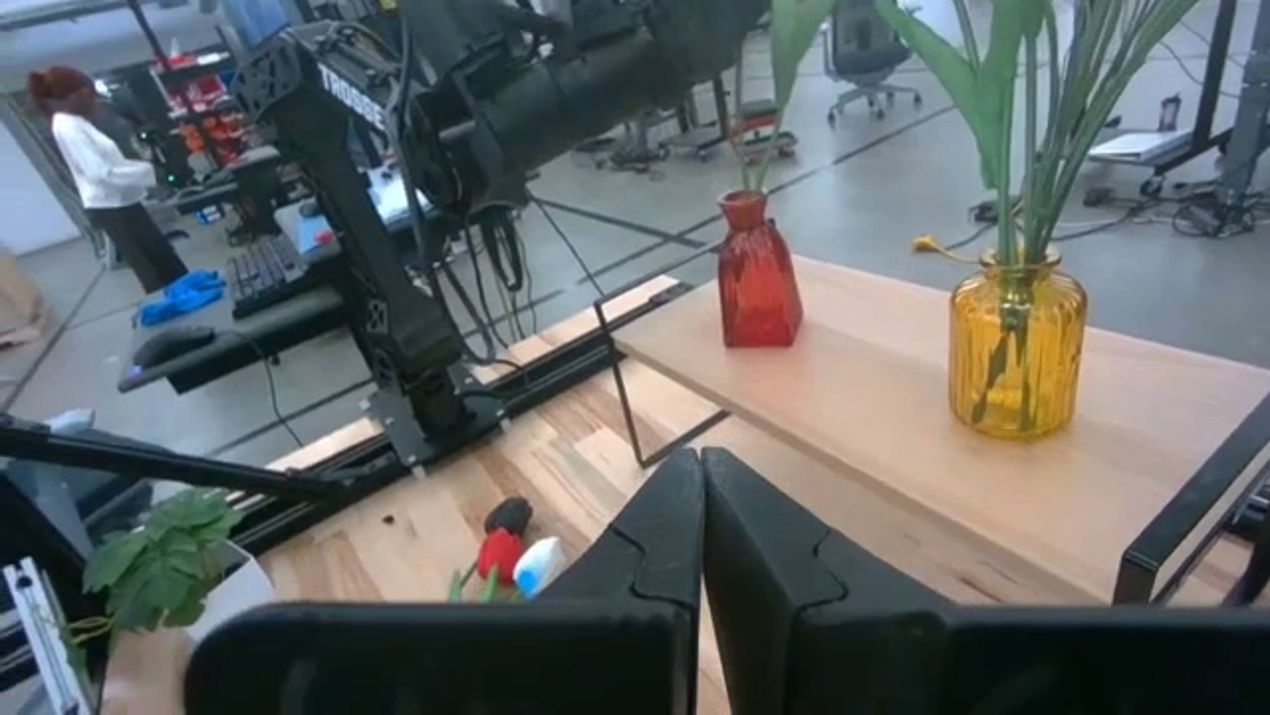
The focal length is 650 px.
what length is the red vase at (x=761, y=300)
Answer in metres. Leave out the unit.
0.112

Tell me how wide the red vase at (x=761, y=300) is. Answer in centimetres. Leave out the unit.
5.2

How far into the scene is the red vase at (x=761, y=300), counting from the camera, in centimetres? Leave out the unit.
47.1

